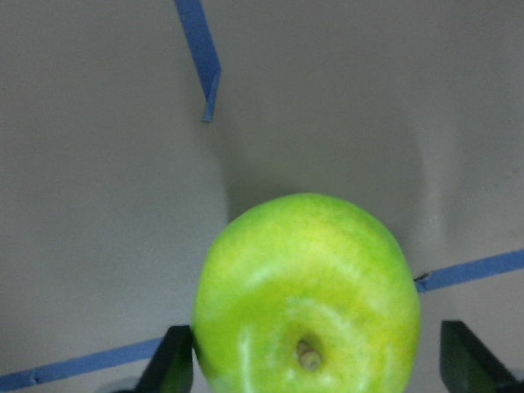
Figure out the three-component gripper-frame offset to the lime green apple seen at (308, 305).
left: 0.4 cm, up: 2.5 cm, back: 3.3 cm
